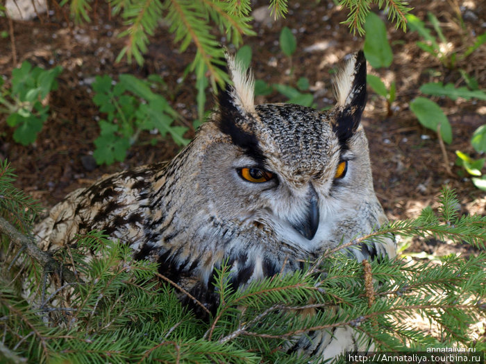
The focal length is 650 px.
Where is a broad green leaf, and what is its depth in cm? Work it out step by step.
Location: (451, 91)
Endpoints: (420, 87), (485, 96)
Size in pixels = √((485 − 420)² + (96 − 87)²) = 66 px
Actual size ≈ 9.0 cm
Depth = focal length × actual size / size in pixels = 650 × 9.0 / 66 = 88.6 cm
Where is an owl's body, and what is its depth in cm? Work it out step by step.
Location: (243, 194)
Endpoints: (40, 244), (368, 163)
Size in pixels = √((368 − 40)² + (244 − 163)²) = 338 px
Actual size ≈ 27.2 cm
Depth = focal length × actual size / size in pixels = 650 × 27.2 / 338 = 52.3 cm
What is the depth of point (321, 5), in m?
1.178
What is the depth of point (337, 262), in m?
0.482
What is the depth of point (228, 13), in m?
0.405
